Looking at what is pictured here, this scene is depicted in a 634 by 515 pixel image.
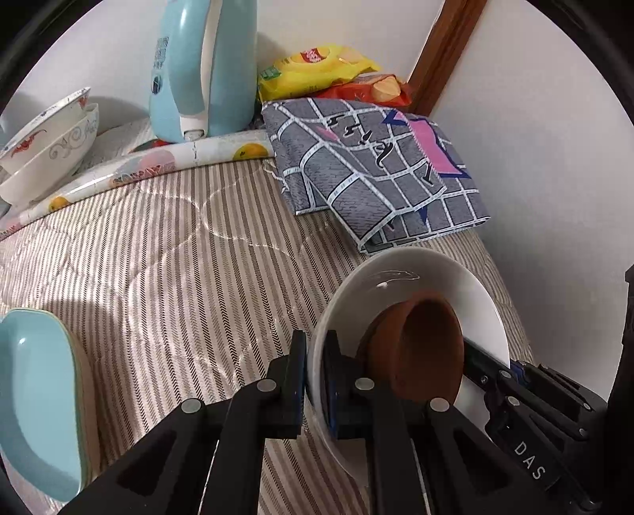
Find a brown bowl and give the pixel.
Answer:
(424,349)

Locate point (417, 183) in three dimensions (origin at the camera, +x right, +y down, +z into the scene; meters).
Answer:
(0.118, -0.104, 0.245)

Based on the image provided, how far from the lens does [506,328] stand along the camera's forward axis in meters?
0.224

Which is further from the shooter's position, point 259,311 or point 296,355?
point 259,311

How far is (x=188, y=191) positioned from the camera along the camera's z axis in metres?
0.209

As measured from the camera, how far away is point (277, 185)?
237mm

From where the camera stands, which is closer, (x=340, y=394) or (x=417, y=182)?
(x=340, y=394)

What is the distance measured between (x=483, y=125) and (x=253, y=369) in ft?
1.705

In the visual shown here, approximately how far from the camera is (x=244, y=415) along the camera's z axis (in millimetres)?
61

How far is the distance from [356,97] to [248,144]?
0.164m

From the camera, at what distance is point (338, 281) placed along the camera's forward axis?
0.200 metres

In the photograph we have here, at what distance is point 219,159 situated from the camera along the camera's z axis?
0.224 metres

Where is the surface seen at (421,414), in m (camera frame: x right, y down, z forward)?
(0.035, 0.045, 0.064)

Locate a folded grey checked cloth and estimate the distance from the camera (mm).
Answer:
(377, 170), 224 mm

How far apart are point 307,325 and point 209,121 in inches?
9.39

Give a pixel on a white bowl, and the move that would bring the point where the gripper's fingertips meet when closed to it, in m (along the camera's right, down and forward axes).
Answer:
(416, 269), offset (0.057, -0.038, -0.006)

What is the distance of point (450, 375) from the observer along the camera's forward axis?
0.372ft

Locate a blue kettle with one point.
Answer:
[206, 67]

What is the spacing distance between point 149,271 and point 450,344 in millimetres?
218

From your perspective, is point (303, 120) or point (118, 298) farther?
point (303, 120)

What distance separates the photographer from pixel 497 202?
33.9 centimetres
